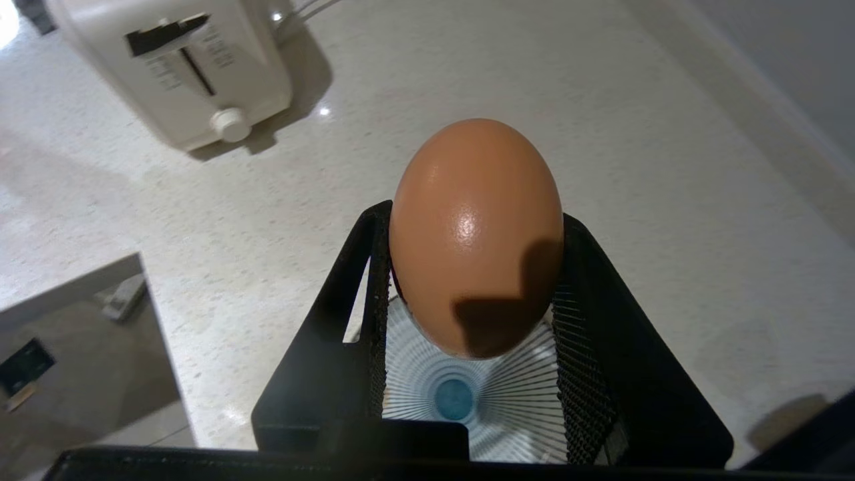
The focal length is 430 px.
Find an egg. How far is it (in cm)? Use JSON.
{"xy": [476, 222], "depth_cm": 8.7}
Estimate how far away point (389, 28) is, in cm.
49.9
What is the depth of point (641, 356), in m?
0.07
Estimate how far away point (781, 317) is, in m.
0.38
